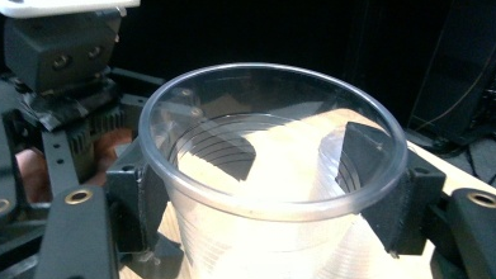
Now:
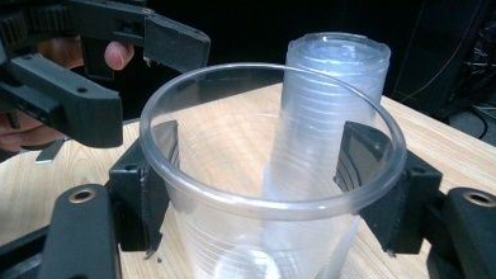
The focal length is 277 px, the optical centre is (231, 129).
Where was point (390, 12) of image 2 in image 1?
[408, 38]
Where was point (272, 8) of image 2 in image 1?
[289, 34]
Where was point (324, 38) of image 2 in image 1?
hidden
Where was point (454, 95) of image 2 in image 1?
[475, 122]
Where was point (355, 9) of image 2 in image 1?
[373, 35]
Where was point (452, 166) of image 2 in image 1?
hidden
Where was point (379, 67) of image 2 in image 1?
hidden
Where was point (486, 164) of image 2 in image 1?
out of view
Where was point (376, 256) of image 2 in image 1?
out of view
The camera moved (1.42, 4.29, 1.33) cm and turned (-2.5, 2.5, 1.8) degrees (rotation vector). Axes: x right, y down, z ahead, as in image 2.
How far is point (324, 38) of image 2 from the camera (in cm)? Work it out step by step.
In image 1: hidden, so can't triangulate
Depth ≈ 15.2 cm
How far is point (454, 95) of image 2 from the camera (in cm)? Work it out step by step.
In image 1: (475, 122)
Lens distortion: small
With the camera's turn undone = (475, 122) rotated by (2.5, -2.5, -1.8) degrees = (454, 103)
Disparity in y = 103 - 95 = 8 px, too small to triangulate
Depth ≈ 142.1 cm
